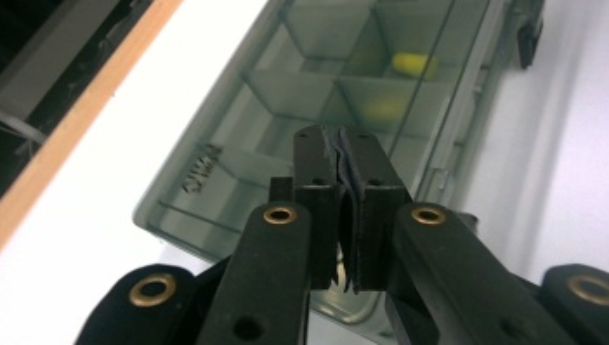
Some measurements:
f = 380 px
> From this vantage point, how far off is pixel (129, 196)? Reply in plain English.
It's about 26.5 centimeters away.
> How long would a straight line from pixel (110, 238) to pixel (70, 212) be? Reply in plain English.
I'd say 5.9 centimeters.
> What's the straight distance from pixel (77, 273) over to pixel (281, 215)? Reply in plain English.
It comes to 23.2 centimeters.
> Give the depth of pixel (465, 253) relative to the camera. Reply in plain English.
Around 6.5 centimeters.
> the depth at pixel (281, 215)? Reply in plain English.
Looks like 7.8 centimeters.
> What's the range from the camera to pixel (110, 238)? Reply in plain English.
25.2 centimeters, roughly.
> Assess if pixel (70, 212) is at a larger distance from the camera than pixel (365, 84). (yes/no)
yes
